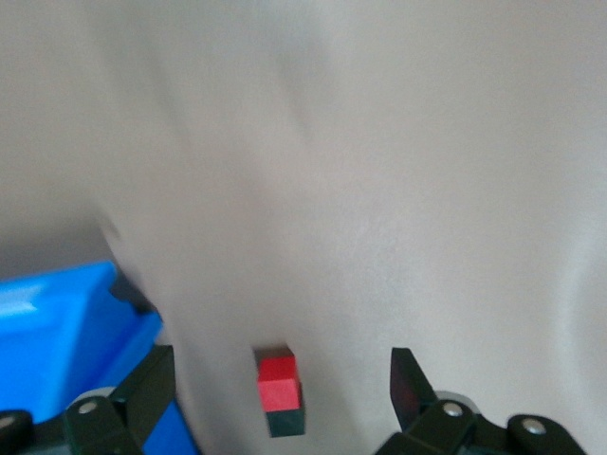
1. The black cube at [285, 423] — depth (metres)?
About 0.327 m.
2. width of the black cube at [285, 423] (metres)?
Maybe 0.032 m.
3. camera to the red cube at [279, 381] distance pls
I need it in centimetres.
31.4 cm, roughly.
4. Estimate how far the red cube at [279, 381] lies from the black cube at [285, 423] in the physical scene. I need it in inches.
They're about 1.8 in apart.
